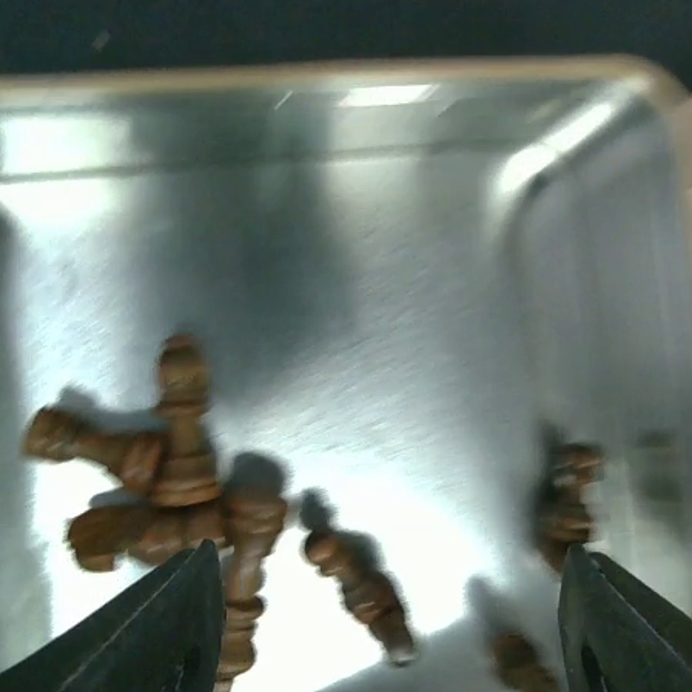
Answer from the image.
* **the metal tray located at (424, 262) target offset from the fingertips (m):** 0.008 right / 0.023 up / 0.105 forward
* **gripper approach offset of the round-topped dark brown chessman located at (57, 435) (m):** 0.052
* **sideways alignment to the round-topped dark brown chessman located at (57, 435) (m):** 0.083 left
